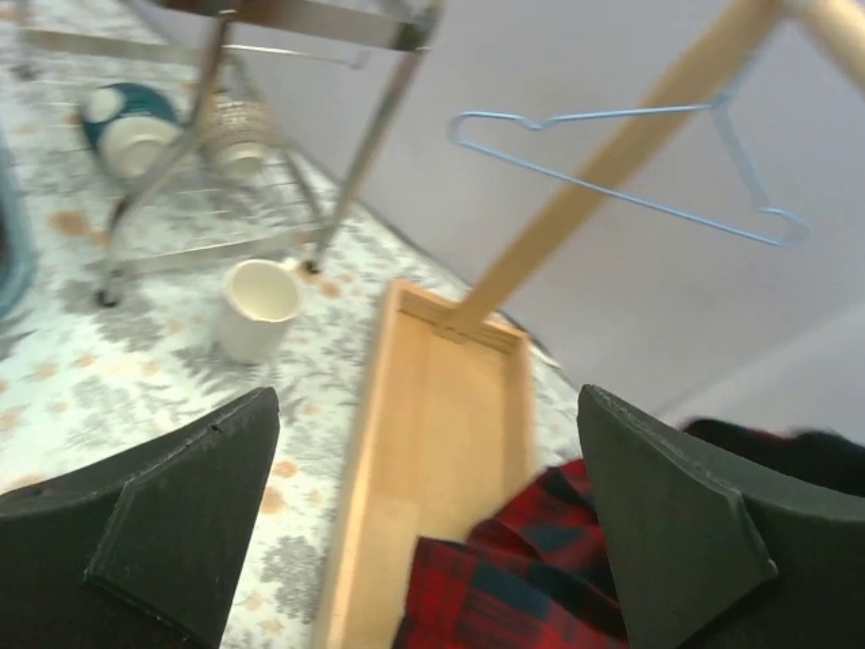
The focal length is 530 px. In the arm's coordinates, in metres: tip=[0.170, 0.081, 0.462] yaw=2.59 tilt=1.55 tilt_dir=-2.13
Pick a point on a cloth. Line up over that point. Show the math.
Cloth: pixel (473, 584)
Spot straight below the gripper: (203, 634)
Error right in the image ≈ 0.092 m
Error up in the image ≈ -0.012 m, ignoring height (the point only appears above the landing spot because of the viewpoint)
Image right, in the arm's axes = (cos(yaw), sin(yaw)) = (cos(2.59), sin(2.59)) = (-0.852, 0.524)
Image up, in the arm's axes = (-sin(yaw), cos(yaw)) = (-0.524, -0.852)
Move = error right · image right + error up · image up = 0.092 · (-0.852, 0.524) + (-0.012) · (-0.524, -0.852) = (-0.072, 0.058) m
Target = tip + move = (0.170, 0.081) + (-0.072, 0.058) = (0.098, 0.139) m
Distance to move = √((-0.072)² + 0.058²) = 0.092 m
Lined up before the move (within 0.02 m)? 0.092 ≥ 0.02, so no
